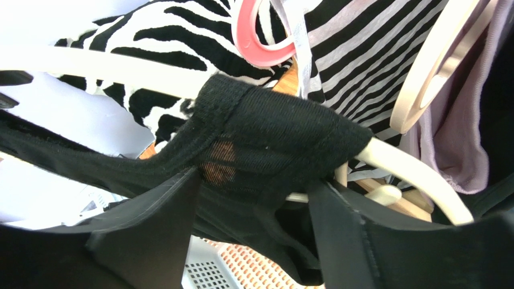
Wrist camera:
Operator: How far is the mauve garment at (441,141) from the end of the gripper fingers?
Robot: 18.5 cm
